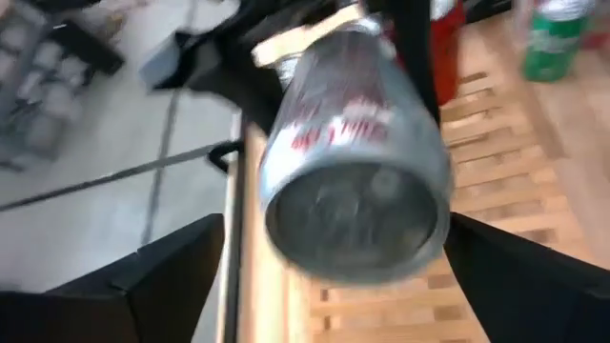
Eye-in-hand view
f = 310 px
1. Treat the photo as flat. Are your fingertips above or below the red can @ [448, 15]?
below
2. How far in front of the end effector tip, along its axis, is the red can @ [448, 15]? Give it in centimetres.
19.1
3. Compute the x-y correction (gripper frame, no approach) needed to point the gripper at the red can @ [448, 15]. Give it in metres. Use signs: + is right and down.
(0.108, -0.093)
